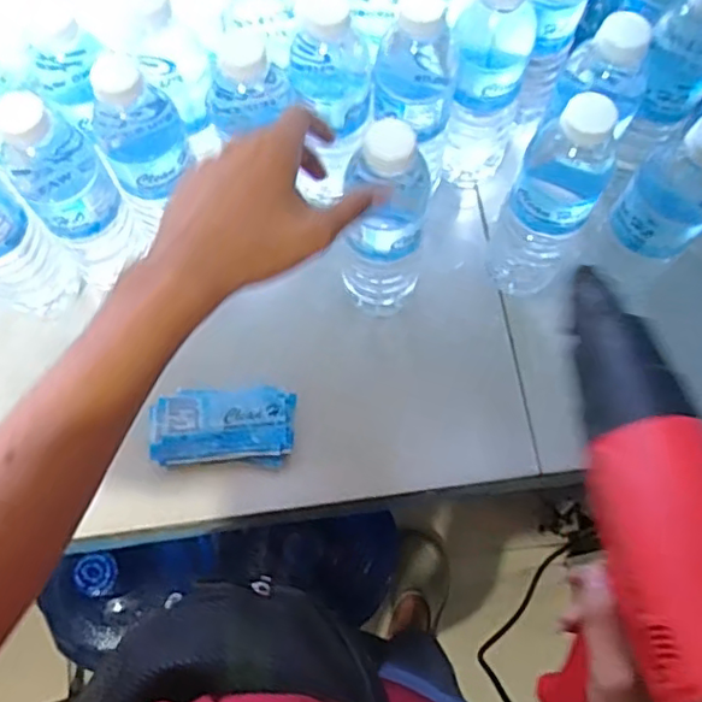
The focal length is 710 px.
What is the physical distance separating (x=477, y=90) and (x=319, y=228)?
0.222 metres

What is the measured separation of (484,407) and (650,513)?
23.6cm

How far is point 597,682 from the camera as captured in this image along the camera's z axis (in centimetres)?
36.7

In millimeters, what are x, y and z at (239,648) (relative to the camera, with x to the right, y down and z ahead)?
(-74, 196, 464)

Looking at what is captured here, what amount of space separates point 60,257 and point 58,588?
1.810 ft

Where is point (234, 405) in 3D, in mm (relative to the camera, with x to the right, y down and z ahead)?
(-94, 44, 569)

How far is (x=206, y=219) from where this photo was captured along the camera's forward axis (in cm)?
35.7

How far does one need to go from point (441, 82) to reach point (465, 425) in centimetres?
26.3

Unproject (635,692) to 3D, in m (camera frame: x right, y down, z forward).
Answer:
(0.143, 0.172, 0.355)

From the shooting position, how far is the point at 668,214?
0.468m

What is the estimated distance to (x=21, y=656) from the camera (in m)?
1.205

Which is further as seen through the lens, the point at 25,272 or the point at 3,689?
the point at 3,689

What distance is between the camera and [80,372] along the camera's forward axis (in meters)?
0.333

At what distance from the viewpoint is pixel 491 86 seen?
51.5 centimetres

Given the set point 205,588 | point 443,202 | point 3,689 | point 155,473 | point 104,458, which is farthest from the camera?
point 3,689

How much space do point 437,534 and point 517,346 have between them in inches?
30.79

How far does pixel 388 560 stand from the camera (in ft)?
3.292

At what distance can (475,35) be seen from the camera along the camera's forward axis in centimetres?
49.5

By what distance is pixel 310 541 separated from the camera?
2.828 feet

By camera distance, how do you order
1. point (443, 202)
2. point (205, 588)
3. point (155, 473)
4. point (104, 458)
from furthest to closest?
point (443, 202) → point (155, 473) → point (205, 588) → point (104, 458)

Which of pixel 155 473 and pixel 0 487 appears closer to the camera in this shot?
pixel 0 487

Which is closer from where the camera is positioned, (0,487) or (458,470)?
(0,487)
